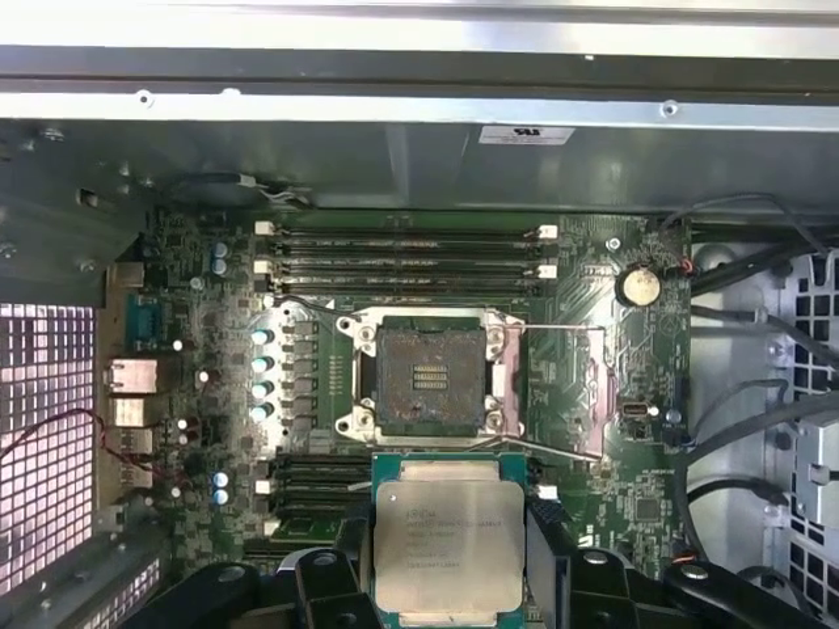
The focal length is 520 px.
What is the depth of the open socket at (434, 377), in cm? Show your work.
True span ≈ 8.7 cm
Opposite edges: (353, 376), (515, 378)
Apparent span = √((515 − 353)² + (378 − 376)²) = 162 px
Distance = focal length × true span ÷ apparent span = 520 × 8.7 ÷ 162 = 27.9 cm
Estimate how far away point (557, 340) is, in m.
0.29
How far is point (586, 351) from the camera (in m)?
0.29
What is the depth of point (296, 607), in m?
0.10
